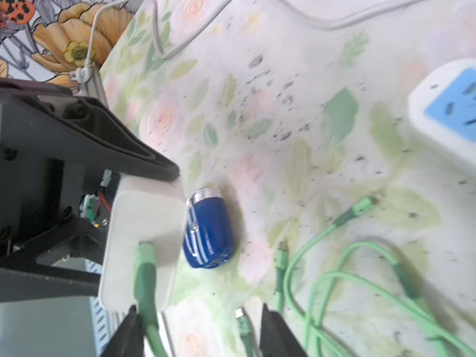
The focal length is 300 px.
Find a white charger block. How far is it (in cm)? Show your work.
Position in the image: (148, 207)
Endpoints: (107, 238), (181, 250)
Apparent size = sqrt((181 - 107)^2 + (250 - 238)^2) = 75 px
Actual size ≈ 3.2 cm
Distance from the camera = focal length * actual size / apparent size = 300 * 3.2 / 75 = 12.8 cm
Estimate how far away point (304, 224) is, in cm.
25.2
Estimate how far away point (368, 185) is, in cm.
22.7
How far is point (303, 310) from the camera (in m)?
0.234
